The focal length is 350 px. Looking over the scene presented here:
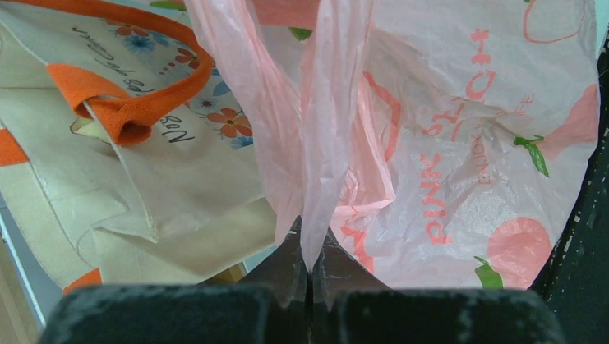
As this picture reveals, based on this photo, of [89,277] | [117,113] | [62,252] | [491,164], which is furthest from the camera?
[62,252]

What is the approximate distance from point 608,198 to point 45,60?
438 mm

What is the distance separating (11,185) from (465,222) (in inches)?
15.17

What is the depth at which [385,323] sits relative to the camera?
3.2 centimetres

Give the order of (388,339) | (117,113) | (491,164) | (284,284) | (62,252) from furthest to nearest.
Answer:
(62,252)
(491,164)
(117,113)
(284,284)
(388,339)

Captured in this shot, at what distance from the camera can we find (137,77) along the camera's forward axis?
320 millimetres

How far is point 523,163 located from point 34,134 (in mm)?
439

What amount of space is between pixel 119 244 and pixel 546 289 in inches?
14.41

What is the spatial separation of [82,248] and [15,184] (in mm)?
82

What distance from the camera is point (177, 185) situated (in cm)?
22.6

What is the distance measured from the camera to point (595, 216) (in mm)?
291

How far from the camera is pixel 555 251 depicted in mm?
311

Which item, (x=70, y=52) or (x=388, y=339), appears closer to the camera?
(x=388, y=339)

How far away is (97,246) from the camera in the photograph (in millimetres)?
236

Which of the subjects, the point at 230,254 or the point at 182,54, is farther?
the point at 182,54

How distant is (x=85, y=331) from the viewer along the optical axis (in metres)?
0.032

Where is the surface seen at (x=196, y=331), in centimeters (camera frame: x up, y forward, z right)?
(-1.4, 3.2, -1.0)

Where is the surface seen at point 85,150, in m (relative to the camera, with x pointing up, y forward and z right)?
(0.023, 0.389, -0.238)

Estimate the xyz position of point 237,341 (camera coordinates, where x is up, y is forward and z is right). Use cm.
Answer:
(-1.5, 3.1, -0.6)

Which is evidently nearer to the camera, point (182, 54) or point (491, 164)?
point (491, 164)

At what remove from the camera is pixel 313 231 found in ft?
0.372

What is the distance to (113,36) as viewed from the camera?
13.64 inches

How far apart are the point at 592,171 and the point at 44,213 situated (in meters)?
0.490
